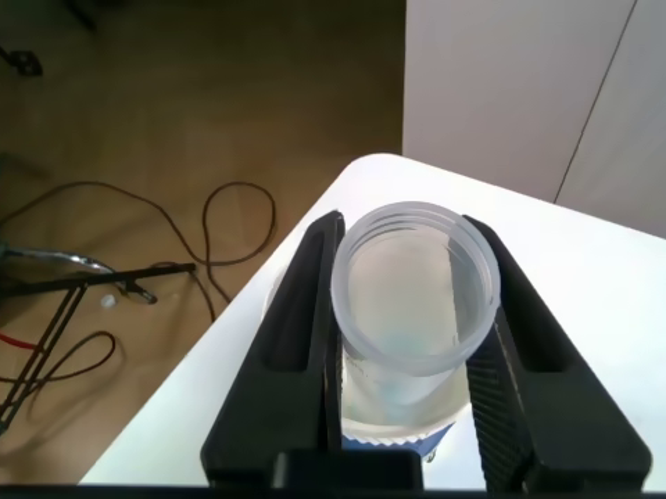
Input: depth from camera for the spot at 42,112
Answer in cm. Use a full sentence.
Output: From the lens, the spot at 42,112 is about 188.8 cm away.
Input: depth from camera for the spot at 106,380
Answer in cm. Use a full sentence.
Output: From the lens, the spot at 106,380 is about 109.7 cm away.
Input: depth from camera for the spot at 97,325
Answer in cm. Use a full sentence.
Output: From the lens, the spot at 97,325 is about 119.5 cm away.
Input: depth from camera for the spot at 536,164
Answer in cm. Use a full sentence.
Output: From the lens, the spot at 536,164 is about 103.9 cm away.
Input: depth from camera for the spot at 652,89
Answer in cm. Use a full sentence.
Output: From the lens, the spot at 652,89 is about 81.8 cm away.
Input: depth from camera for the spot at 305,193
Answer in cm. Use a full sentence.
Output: From the lens, the spot at 305,193 is about 143.2 cm away.
